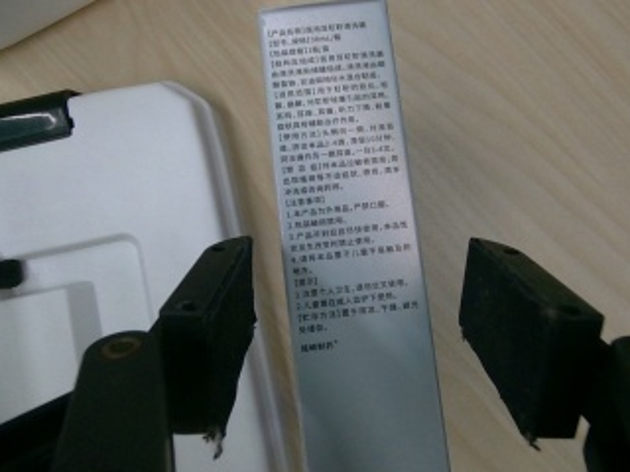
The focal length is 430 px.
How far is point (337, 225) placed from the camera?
0.109 metres

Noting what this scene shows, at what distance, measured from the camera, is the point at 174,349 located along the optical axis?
0.070m

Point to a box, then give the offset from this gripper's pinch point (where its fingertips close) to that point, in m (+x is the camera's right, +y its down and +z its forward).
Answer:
(95,246), offset (-0.097, -0.002, 0.059)

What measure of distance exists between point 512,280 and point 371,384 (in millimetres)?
45

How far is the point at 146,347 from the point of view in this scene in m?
0.065

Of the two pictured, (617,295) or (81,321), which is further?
(617,295)

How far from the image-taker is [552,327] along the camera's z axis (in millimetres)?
67

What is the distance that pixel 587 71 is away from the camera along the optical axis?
20.0cm

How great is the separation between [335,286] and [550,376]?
52mm

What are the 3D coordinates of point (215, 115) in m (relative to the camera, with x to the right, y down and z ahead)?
(-0.044, -0.054, 0.189)

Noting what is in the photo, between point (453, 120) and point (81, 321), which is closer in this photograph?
point (81, 321)

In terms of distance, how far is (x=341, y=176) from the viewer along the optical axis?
0.110 m

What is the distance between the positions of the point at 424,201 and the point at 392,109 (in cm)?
8.9

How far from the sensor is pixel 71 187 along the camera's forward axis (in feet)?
0.557

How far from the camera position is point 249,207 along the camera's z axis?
0.644ft

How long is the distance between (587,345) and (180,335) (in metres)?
0.065

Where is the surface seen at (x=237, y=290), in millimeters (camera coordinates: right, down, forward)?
(-16, 11, 86)

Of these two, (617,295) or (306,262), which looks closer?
(306,262)
